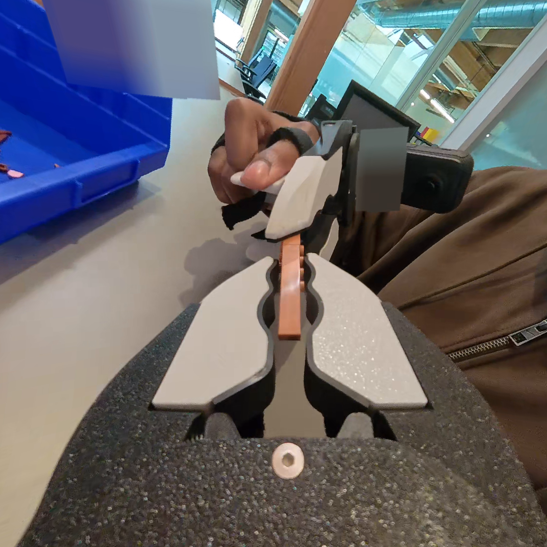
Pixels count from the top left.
What distance is point x=448, y=374 from the camera at?

approximately 6.6 cm

Is the distance from the camera to point x=4, y=194 greater than the distance to point x=492, y=281? Answer yes or no.

no

How far apart are point x=448, y=374 and point x=4, y=194 in real space, point to point?

approximately 22.6 cm

Point x=444, y=284 or point x=416, y=416, farther from camera?

point x=444, y=284

What distance is point x=152, y=179 from the camera at?

approximately 34.4 cm

Checking: how far is point x=464, y=336 from point x=416, y=416?

approximately 22.5 cm

Compute the depth of point x=464, y=336 in camera coordinates.

approximately 23.1 cm

how far between point x=492, y=281 and point x=152, y=179

approximately 39.0 cm

